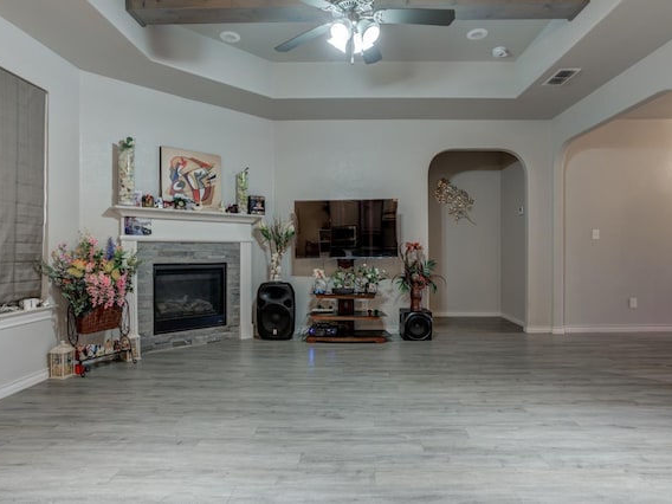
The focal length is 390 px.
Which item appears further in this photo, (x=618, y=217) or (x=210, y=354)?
(x=618, y=217)

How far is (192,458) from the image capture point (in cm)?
196

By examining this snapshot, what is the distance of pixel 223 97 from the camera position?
4.38 metres

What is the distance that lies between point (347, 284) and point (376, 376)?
1602mm

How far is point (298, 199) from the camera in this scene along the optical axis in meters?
5.02

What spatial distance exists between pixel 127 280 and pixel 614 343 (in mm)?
5052

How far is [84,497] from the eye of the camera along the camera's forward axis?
5.46 feet

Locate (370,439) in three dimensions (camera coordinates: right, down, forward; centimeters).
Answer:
(19, 101, 212)

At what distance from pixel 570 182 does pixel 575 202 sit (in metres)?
0.26

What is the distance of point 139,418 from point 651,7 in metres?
4.23

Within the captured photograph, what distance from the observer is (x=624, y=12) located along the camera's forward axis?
2.66 metres

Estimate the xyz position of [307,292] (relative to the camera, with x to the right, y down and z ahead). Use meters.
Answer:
(-0.36, 0.52, 5.00)

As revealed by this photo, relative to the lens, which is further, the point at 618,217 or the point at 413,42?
the point at 618,217

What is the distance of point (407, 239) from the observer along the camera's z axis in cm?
497

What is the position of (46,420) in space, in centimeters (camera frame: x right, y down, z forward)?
(-175, 102, 243)

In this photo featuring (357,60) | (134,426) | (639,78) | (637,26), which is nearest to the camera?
(134,426)

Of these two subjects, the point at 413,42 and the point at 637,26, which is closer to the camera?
the point at 637,26

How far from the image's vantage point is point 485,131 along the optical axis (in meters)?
4.96

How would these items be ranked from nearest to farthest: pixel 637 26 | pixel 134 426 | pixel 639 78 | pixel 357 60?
pixel 134 426
pixel 637 26
pixel 639 78
pixel 357 60

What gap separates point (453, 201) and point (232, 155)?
3.40 m

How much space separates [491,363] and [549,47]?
2901 mm

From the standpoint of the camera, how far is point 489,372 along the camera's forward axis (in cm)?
329

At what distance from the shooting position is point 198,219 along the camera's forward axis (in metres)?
4.41
